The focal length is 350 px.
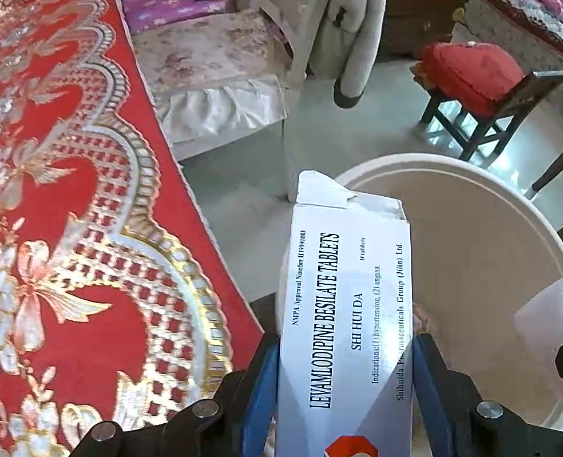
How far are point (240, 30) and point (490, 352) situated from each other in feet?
2.765

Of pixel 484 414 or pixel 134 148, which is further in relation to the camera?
pixel 134 148

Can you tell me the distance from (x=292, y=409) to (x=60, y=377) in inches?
5.06

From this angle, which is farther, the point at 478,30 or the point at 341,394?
the point at 478,30

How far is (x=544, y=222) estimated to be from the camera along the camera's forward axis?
0.253m

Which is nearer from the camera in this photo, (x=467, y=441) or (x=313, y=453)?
(x=467, y=441)

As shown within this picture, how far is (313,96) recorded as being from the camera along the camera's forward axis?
52.40 inches

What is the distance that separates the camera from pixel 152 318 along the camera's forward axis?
0.529 ft

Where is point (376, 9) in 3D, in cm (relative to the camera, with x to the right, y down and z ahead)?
(14.2, -37.9, 50.4)

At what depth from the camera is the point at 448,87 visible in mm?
988

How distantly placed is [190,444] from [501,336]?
1.234 feet

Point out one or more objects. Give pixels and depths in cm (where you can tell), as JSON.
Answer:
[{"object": "patterned sofa", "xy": [550, 23], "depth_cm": 131.7}, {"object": "tablet box", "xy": [349, 344], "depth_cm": 10.6}, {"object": "table", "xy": [37, 229]}]

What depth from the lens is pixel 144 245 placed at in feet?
0.591

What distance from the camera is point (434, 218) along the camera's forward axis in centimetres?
33.0

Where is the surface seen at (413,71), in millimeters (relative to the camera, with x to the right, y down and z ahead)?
(447, -576, 1112)

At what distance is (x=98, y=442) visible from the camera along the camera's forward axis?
6.4 cm

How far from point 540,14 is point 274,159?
1.810 metres

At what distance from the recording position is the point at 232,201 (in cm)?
106.8
